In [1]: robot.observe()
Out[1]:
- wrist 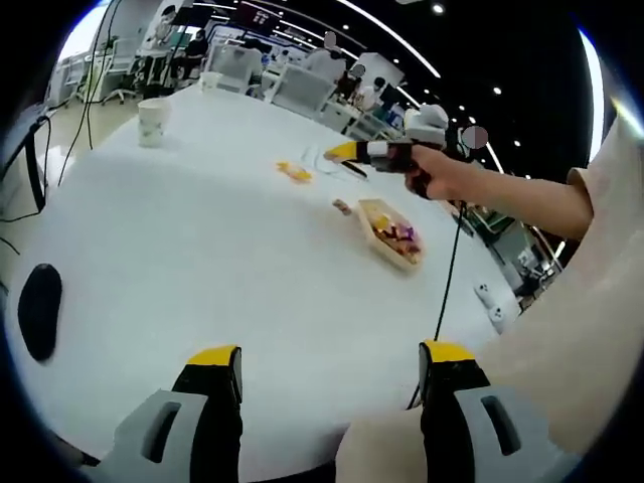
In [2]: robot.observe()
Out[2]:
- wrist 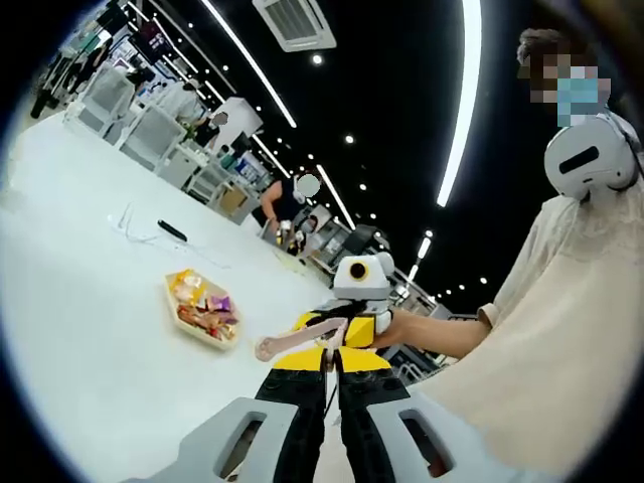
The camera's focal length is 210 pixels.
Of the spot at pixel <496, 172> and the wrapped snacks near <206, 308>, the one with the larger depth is the spot at pixel <496, 172>.
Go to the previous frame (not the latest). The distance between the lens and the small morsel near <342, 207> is 0.46 m.
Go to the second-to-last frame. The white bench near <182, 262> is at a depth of 0.20 m.
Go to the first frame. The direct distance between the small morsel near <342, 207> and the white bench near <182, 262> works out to 0.34 m.
